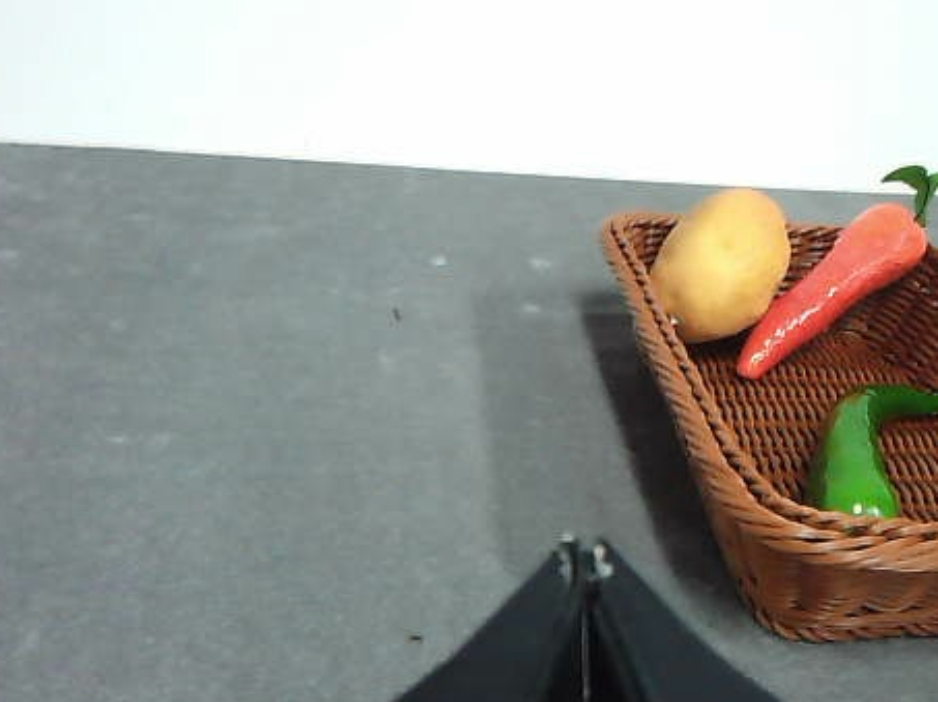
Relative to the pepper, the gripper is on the left.
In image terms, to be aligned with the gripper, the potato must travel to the left.
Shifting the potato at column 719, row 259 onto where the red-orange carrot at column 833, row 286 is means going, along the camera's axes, 6.4 cm right, 1.0 cm down and 3.5 cm forward.
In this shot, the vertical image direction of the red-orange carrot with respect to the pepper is up.
